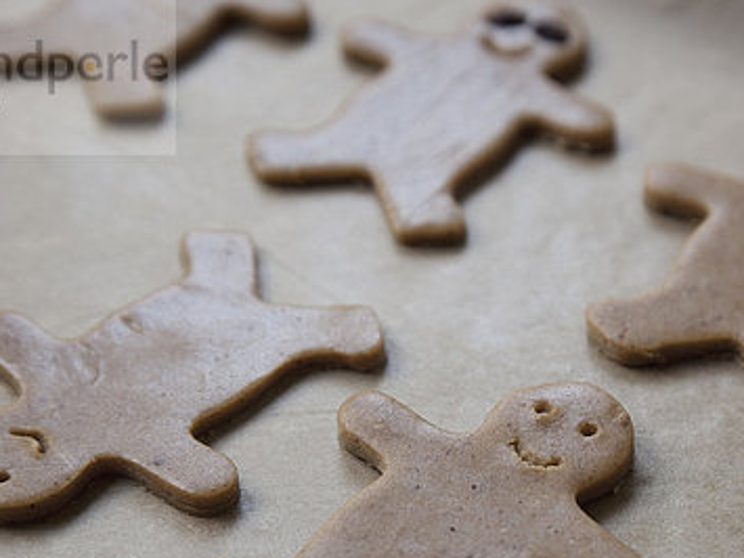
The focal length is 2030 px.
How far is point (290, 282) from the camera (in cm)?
44.1
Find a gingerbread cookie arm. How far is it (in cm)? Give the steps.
Pixel: (185, 473)
Opposite edges: (128, 452), (237, 500)
Size in the image = √((237 - 128)² + (500 - 452)²) = 119 px
True size ≈ 2.3 cm
Depth = focal length · true size / size in the image = 2030 · 2.3 / 119 = 39.2 cm
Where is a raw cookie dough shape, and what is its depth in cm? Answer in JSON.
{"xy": [439, 552], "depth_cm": 37.3}
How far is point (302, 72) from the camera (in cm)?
49.7
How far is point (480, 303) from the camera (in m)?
0.436
